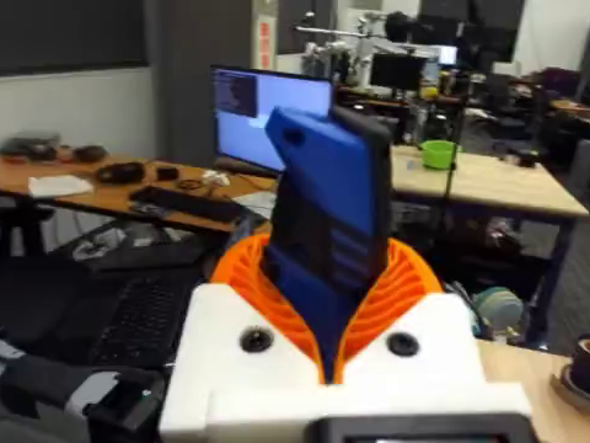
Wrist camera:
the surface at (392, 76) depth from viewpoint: 5.16 metres
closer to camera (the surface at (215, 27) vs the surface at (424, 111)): the surface at (215, 27)
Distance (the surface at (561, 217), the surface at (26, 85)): 2.76 metres
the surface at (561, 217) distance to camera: 2.11 metres
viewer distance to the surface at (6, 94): 2.25 metres
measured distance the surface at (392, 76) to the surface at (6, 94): 4.01 metres
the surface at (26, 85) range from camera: 2.36 metres
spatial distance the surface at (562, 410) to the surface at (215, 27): 3.01 metres
